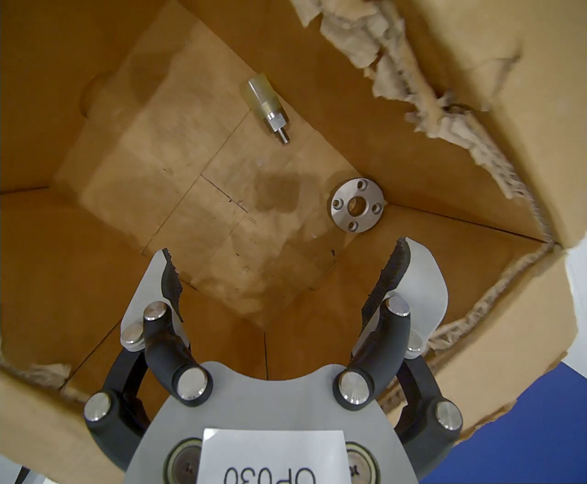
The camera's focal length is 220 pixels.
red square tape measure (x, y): no red square tape measure in this image
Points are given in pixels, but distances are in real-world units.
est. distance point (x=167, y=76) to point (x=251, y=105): 3.4 inches
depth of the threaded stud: 7.6 inches
